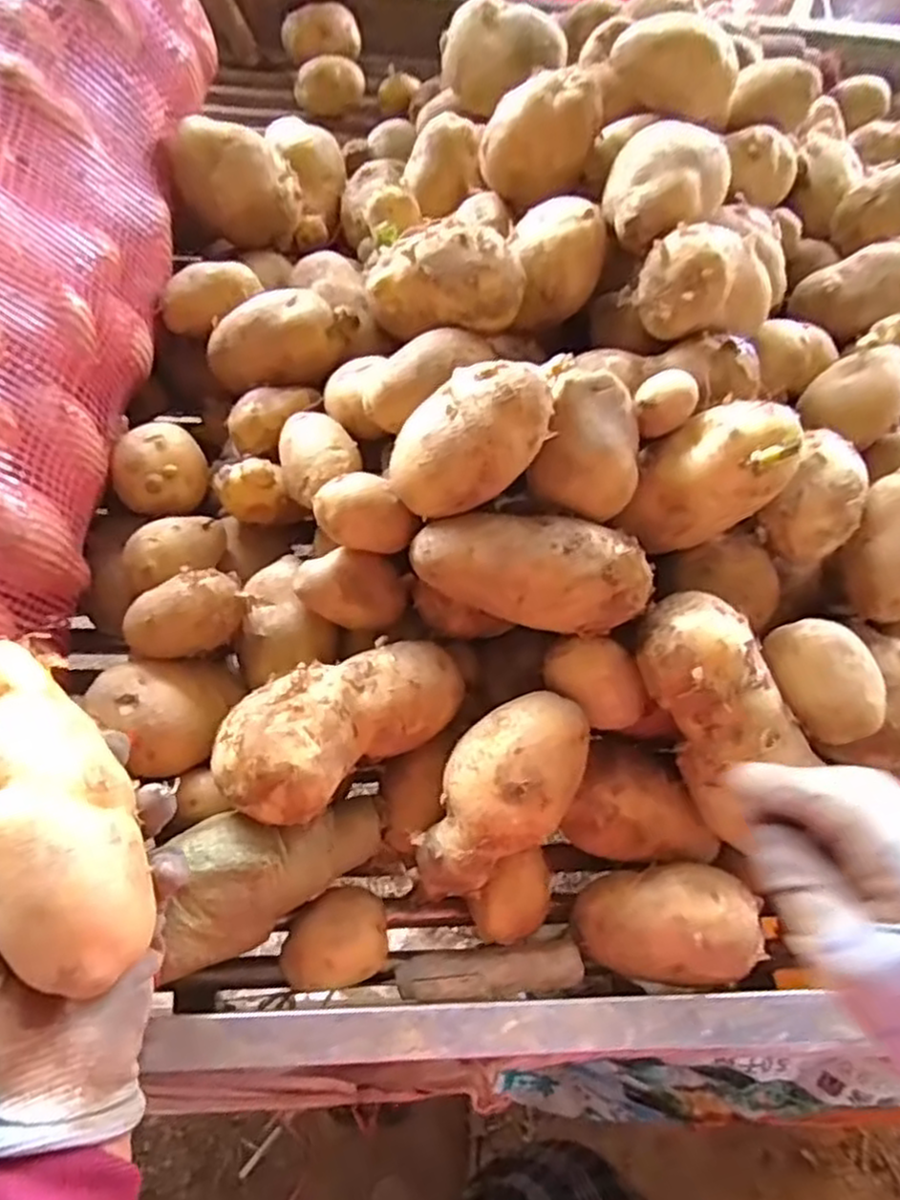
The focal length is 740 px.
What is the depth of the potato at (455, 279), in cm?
40.9
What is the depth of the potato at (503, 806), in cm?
40.6
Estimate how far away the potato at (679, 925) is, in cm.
41.5
